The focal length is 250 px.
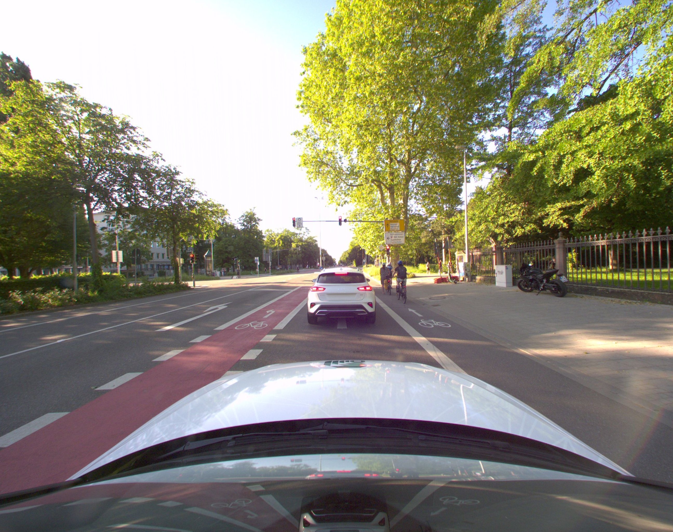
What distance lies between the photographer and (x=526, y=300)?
8.42 meters

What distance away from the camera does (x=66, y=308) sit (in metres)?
11.7

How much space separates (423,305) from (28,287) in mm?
22934

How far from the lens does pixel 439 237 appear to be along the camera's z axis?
73.9 m

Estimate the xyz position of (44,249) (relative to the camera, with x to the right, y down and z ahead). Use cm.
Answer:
(-2202, -108, 1867)

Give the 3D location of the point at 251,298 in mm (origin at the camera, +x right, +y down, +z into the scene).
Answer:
(-4451, 1647, 12464)

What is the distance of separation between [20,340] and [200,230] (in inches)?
681

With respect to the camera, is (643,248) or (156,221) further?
(156,221)

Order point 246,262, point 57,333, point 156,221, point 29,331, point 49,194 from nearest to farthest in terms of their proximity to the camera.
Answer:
point 57,333 < point 29,331 < point 49,194 < point 156,221 < point 246,262

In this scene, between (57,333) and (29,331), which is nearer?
(57,333)

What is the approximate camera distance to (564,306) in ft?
23.5

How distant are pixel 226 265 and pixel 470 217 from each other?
5538 cm

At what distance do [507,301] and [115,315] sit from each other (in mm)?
13594

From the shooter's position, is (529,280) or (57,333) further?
(529,280)

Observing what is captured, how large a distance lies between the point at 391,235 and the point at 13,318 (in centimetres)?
2168

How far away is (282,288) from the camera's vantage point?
17153 millimetres

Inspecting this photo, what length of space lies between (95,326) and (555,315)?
12.4 meters

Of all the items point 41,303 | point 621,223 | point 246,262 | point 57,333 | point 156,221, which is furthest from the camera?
point 246,262

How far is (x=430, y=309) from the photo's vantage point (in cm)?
883

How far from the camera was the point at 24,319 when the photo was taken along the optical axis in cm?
939

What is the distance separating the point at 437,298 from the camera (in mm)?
10864

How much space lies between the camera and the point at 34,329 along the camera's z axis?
7.11 meters

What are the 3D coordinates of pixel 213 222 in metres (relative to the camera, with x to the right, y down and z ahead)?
(-12.45, -4.00, 24.52)
